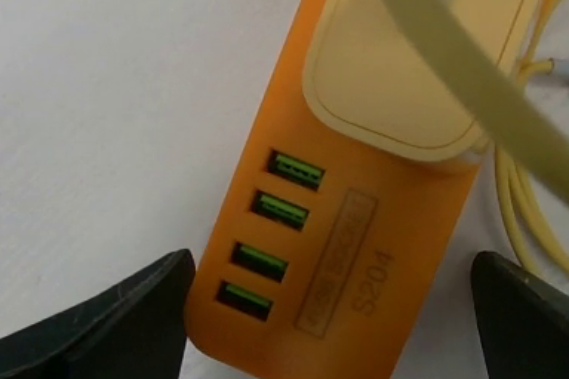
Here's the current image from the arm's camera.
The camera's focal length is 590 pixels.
Image question: is the yellow plug near [371, 70] up or down from the orange strip near [371, 205]? Answer in JSON.
=> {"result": "up"}
Keeping the camera still, which direction would the yellow plug near [371, 70] have to move to be centred left-to-right in the image? Answer left or right. Answer in JSON.
=> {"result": "left"}
